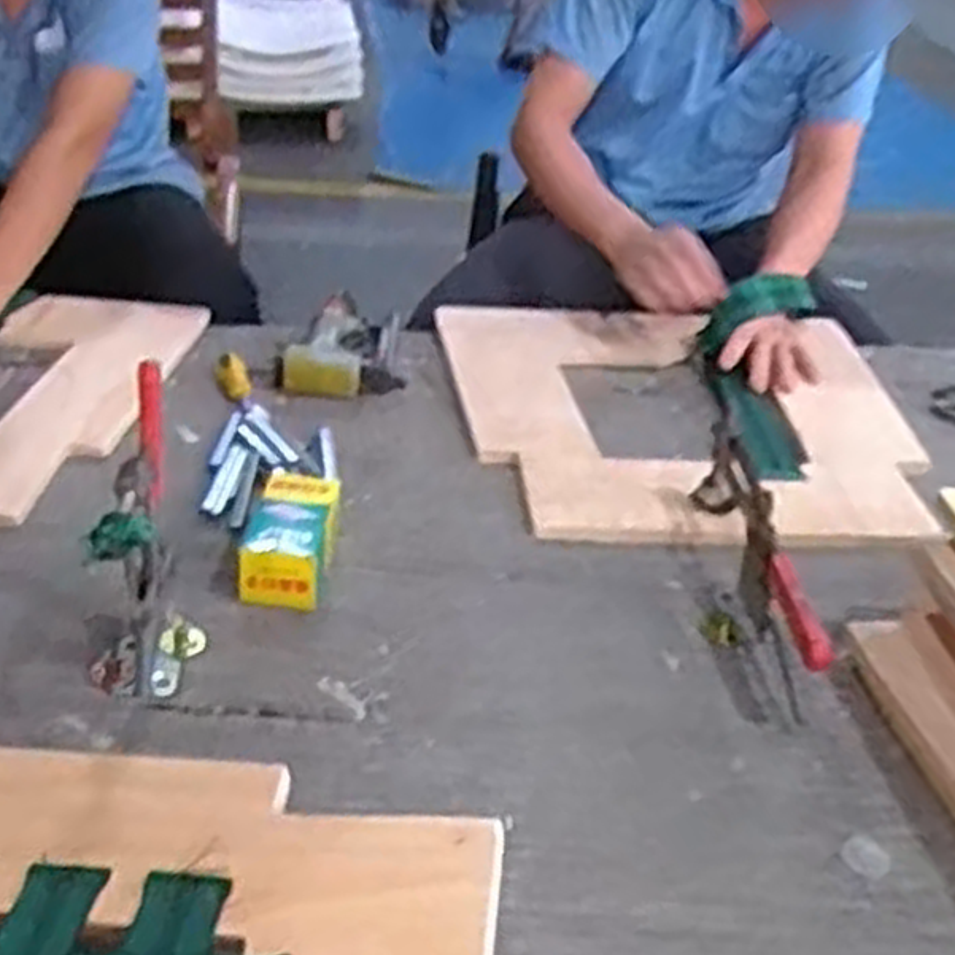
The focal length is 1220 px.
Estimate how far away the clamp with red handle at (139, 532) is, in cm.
84.7
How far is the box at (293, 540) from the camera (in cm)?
102.9
